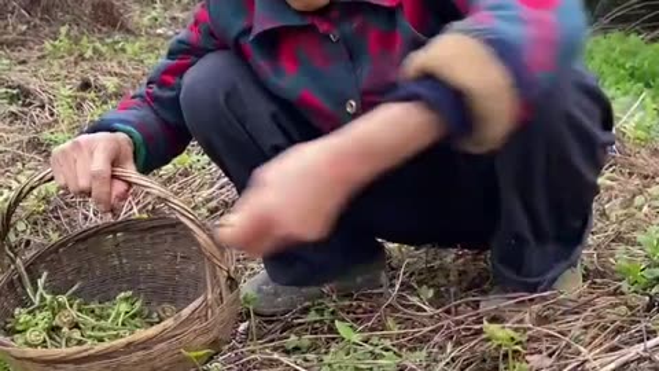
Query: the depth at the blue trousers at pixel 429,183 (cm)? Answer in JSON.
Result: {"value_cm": 276}
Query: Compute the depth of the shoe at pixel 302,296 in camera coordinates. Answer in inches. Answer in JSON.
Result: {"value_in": 113}
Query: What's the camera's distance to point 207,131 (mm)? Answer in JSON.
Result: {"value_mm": 2778}
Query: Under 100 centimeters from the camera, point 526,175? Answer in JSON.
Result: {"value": false}
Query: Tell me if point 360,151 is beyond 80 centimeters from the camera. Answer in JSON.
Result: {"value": true}
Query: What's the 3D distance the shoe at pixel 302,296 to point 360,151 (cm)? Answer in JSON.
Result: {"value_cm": 96}
